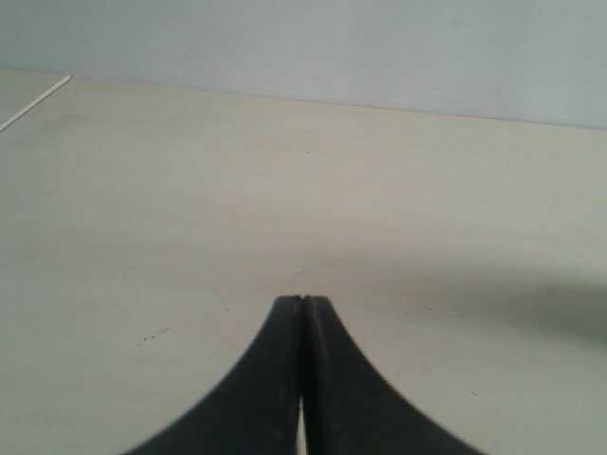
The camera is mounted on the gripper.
**For this image, is the point at [330, 256] less than 0.2 m away from the camera? Reply YES or NO.**
NO.

**Please report the distance between the lens and the point at [177, 405]. Roughly is fine.**
About 0.28 m from the camera.

**Find the distance between the point at [339, 134] and the camera. Roughly is fine.**
I'd say 0.58 m.

**hey which is further back, the point at [576, 100] or the point at [599, 418]**
The point at [576, 100] is deeper.

**Please determine how far apart the point at [177, 405] and the point at [576, 100] are. Roughly is fine.**
I get 0.62 m.

**If I'm looking through this camera, how far away is the point at [111, 148]? Roughly is fine.**
It's about 0.51 m away.

